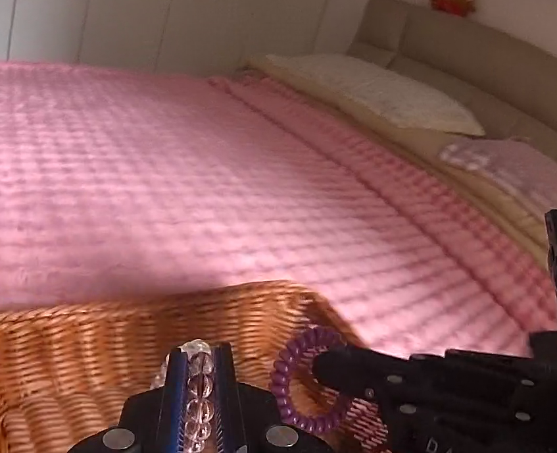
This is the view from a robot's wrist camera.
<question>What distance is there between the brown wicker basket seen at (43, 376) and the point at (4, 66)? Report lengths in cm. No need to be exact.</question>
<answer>108 cm</answer>
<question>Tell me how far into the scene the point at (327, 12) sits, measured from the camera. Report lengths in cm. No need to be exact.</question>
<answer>231 cm</answer>
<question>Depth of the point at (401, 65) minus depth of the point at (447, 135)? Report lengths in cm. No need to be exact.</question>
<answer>65 cm</answer>
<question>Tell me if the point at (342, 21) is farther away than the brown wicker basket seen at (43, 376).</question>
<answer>yep</answer>
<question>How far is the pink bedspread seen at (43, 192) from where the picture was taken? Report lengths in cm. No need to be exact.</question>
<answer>43 cm</answer>
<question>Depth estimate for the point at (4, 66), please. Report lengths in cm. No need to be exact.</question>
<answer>90 cm</answer>
